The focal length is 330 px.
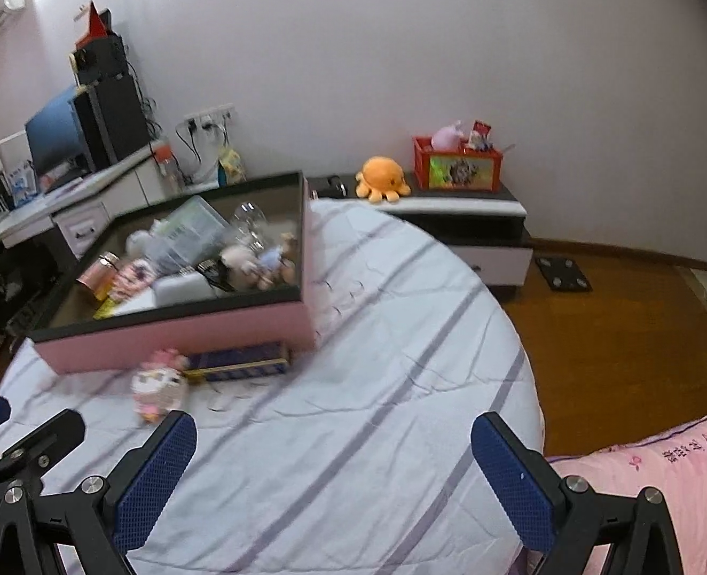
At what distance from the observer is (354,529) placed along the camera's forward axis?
13.4 cm

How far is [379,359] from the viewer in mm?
222

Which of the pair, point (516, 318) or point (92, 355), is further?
point (516, 318)

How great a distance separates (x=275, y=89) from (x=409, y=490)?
4.572 feet

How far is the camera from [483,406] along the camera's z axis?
18.6cm

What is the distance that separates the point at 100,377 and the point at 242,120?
1.296m

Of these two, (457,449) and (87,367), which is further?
(87,367)

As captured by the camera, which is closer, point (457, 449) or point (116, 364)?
point (457, 449)

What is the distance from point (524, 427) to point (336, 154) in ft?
4.376

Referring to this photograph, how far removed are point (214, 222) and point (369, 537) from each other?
0.326m

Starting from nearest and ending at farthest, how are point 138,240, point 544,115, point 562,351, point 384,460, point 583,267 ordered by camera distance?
1. point 384,460
2. point 138,240
3. point 562,351
4. point 544,115
5. point 583,267

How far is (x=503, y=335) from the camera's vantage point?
232mm

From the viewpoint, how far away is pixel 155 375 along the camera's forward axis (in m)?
0.193

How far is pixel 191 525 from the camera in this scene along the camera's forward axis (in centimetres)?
13.2

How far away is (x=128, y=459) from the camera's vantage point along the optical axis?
0.217 ft

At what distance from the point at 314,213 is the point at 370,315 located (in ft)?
0.627

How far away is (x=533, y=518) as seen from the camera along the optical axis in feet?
0.192

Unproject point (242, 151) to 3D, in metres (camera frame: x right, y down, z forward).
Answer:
(-0.475, -0.608, 1.305)

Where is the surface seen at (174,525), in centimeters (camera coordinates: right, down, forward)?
(-10.2, 13.4, 13.1)

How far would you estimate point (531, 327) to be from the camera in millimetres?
1156

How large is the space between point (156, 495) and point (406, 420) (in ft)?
0.486

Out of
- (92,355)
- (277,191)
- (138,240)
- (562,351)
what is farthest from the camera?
(562,351)

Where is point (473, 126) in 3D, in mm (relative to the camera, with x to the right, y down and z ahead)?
(509, -683, 1206)
